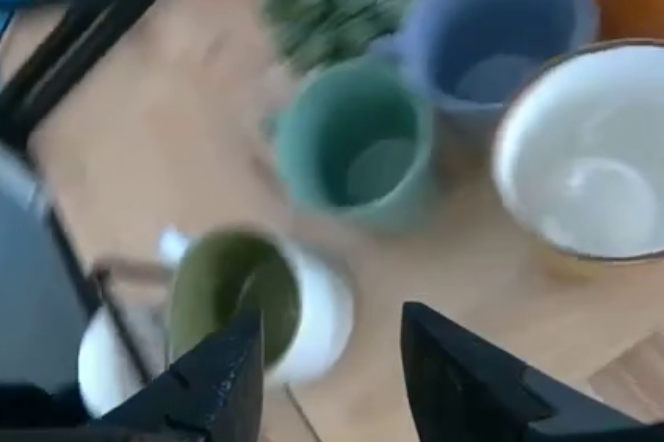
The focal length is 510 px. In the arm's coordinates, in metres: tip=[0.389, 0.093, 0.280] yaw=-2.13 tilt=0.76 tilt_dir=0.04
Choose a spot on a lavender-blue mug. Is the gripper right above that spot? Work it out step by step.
Lavender-blue mug: pixel (501, 13)
Where the gripper would land: (495, 353)
Offset right in the picture ≈ 0.033 m
Offset up in the picture ≈ 0.183 m
Picture right, in the arm's axes = (cos(yaw), sin(yaw)) = (cos(-2.13), sin(-2.13)) = (-0.531, -0.848)
Picture up, in the arm's axes = (-sin(yaw), cos(yaw)) = (0.848, -0.531)
Move = offset right · picture right + offset up · picture up = 0.033 · (-0.531, -0.848) + 0.183 · (0.848, -0.531) = (0.138, -0.125) m
New position = tip + move = (0.389, 0.093) + (0.138, -0.125) = (0.527, -0.032) m
Distance to move = √(0.138² + (-0.125)²) = 0.186 m
Lined up (within 0.02 m)? 0.186 ≥ 0.02, so no
